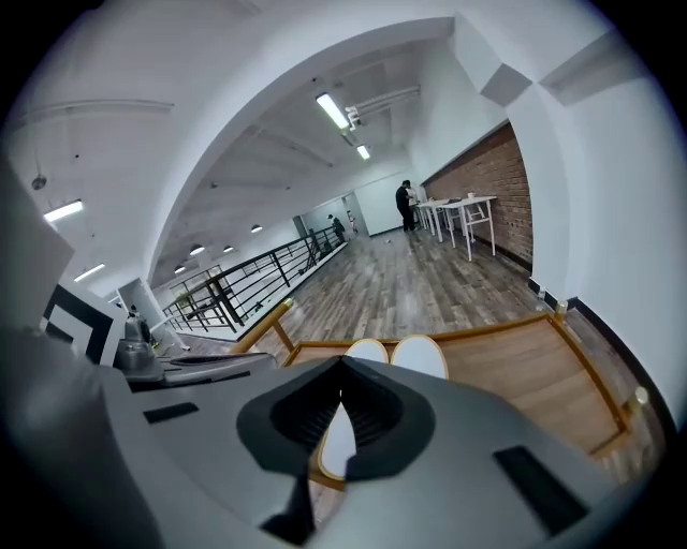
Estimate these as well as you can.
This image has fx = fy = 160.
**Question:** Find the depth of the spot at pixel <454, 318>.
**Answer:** 1130 millimetres

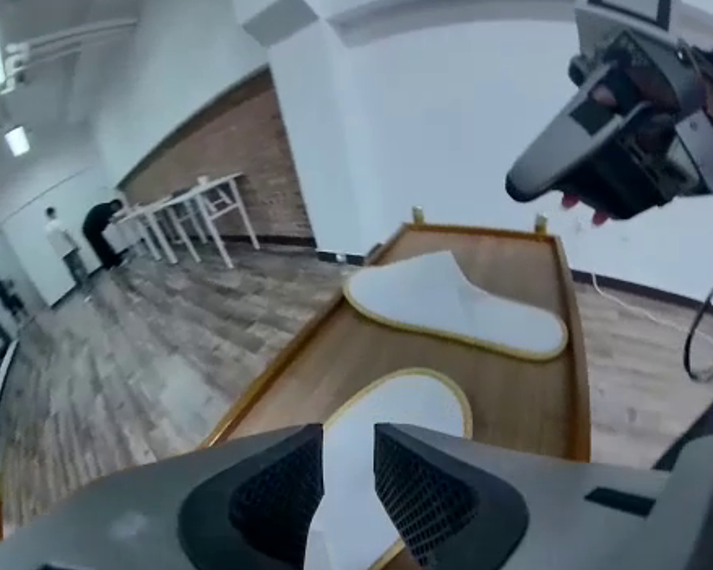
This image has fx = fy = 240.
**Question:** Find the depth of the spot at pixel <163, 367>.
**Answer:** 1216 millimetres

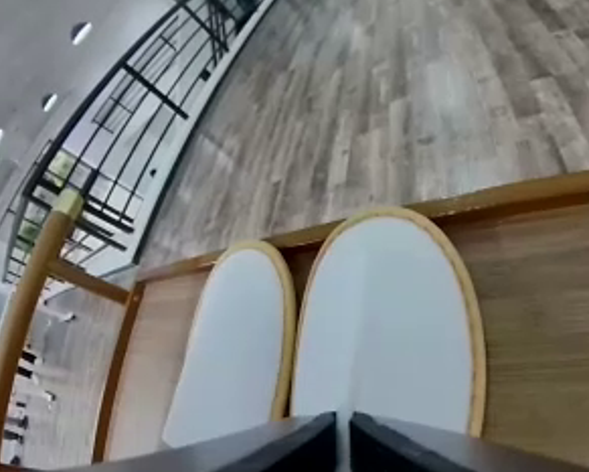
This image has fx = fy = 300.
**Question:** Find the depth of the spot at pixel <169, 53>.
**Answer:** 3428 millimetres

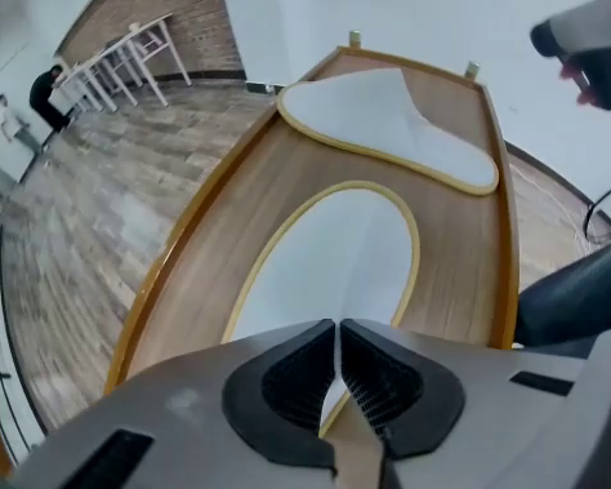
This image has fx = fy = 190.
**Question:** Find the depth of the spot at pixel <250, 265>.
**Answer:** 155 millimetres

